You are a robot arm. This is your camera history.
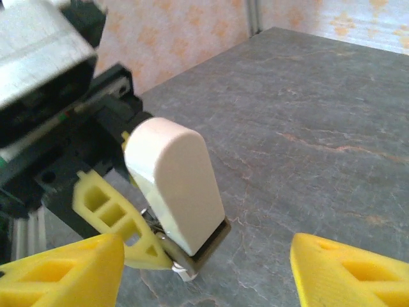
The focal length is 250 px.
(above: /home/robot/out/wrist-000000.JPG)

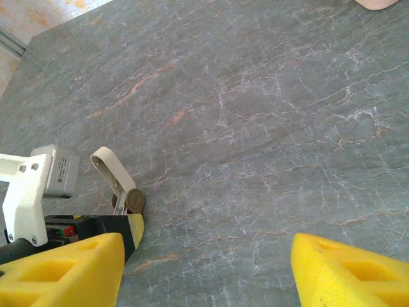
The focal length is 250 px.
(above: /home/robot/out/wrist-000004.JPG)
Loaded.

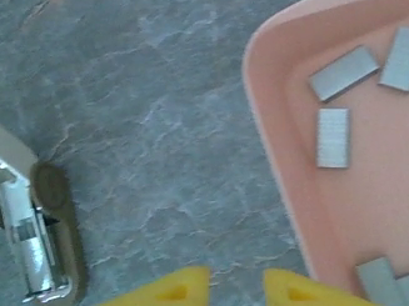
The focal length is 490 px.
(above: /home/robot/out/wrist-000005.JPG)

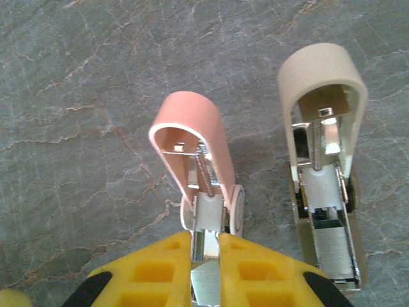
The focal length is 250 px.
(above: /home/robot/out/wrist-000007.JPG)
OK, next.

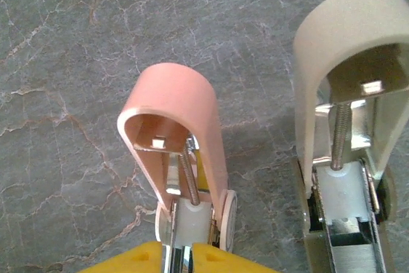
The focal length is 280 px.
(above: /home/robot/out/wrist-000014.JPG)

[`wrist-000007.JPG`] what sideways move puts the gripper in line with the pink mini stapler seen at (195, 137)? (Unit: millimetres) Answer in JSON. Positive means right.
{"right_mm": -4}
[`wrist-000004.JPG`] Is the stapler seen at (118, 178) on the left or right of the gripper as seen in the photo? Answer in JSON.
{"result": "left"}
